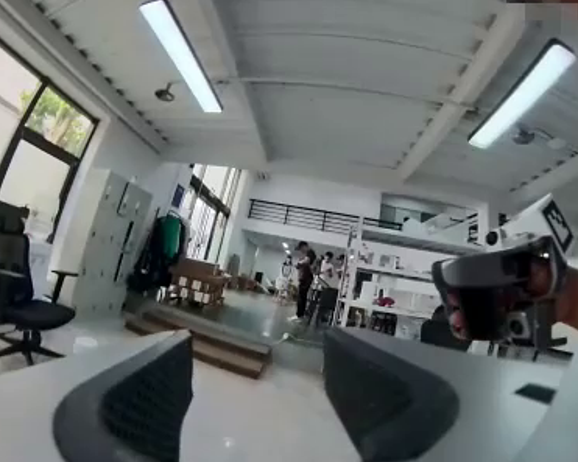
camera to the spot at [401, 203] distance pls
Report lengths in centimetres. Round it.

566

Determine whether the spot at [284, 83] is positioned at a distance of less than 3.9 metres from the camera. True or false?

True

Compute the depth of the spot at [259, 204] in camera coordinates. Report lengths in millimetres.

5438

